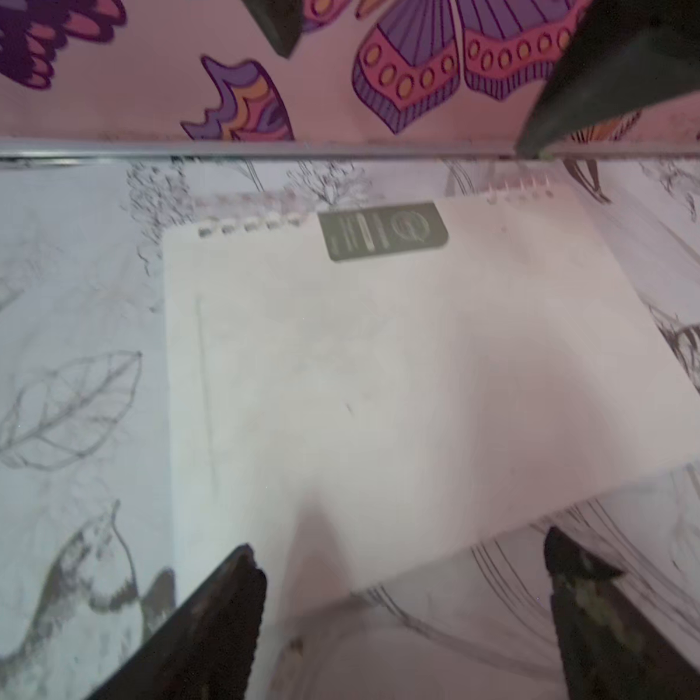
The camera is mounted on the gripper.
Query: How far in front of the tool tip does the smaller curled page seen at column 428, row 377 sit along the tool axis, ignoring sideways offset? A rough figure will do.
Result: 7 cm forward.
